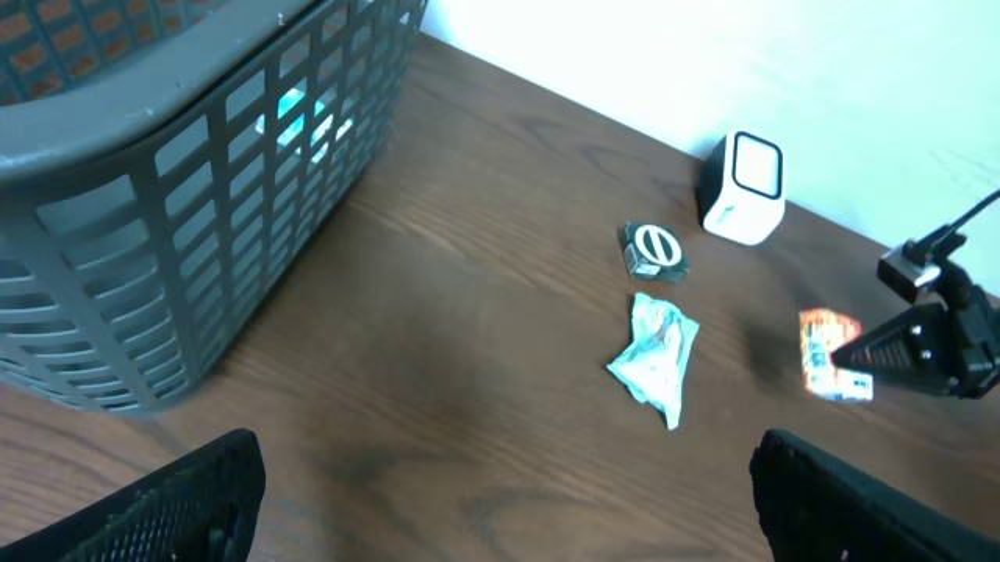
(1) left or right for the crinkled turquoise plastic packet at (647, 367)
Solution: The answer is right.
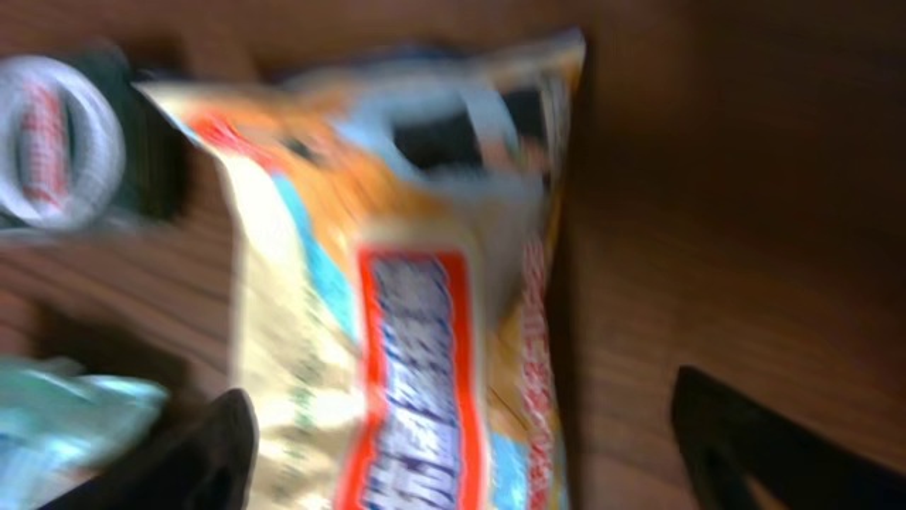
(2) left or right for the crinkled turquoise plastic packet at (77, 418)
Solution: The answer is left.
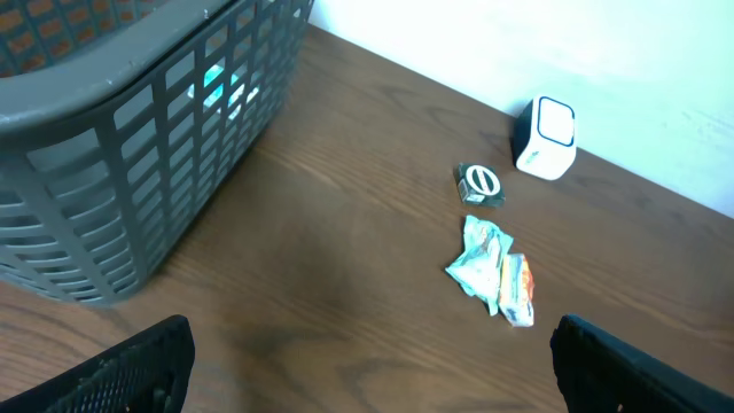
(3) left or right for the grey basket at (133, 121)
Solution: The answer is left.
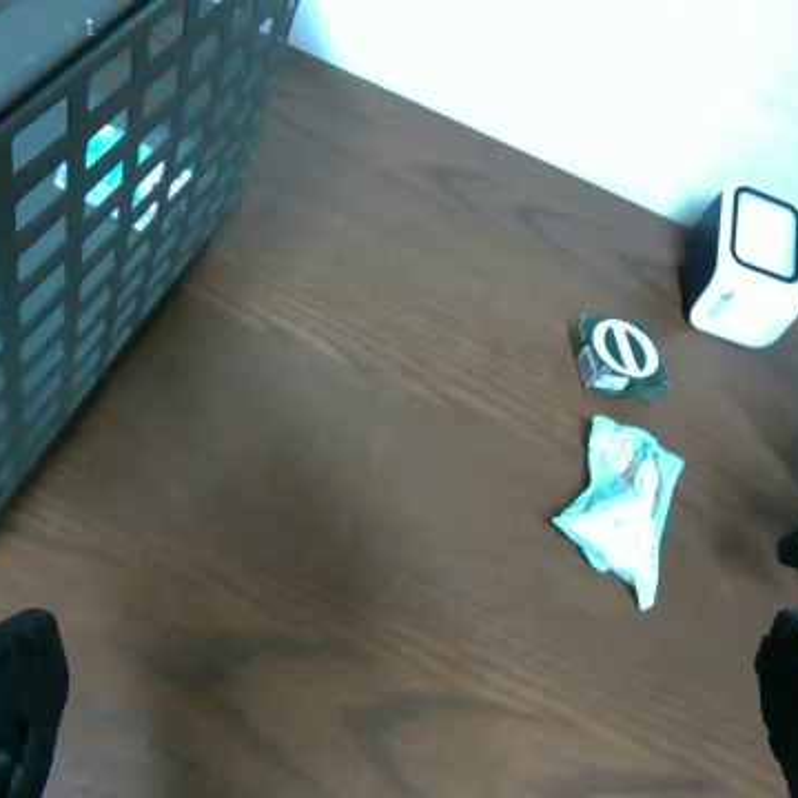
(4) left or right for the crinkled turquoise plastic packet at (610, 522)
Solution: The answer is right.
